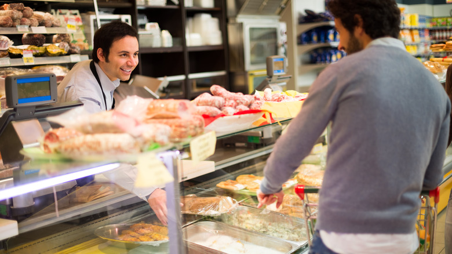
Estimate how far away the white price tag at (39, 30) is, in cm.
377.0
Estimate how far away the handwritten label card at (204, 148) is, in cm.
129.9
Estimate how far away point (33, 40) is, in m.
3.824
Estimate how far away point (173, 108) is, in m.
1.323
